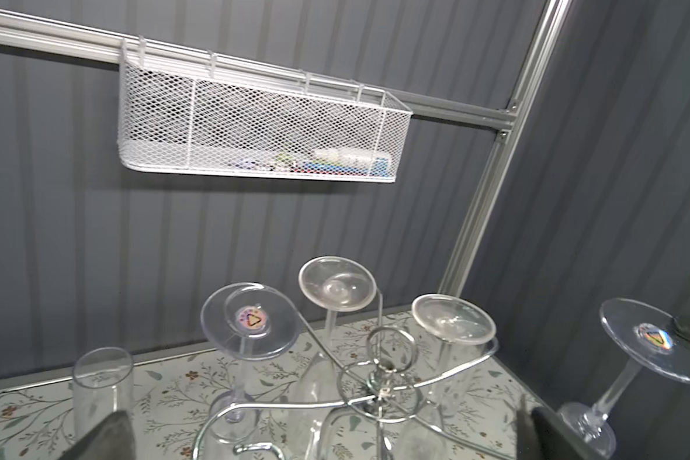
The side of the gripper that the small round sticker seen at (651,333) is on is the right.
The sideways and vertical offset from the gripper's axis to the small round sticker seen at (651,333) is 0.234 m right and 0.113 m down.
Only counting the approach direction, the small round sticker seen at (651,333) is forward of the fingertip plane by 0.148 m.
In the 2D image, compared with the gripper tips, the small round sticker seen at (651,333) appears higher.
